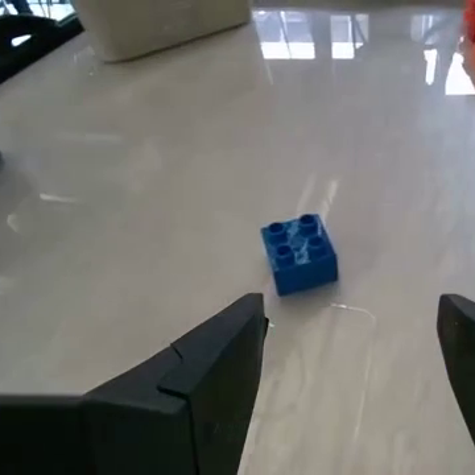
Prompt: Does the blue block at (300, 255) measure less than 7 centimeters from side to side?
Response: Yes.

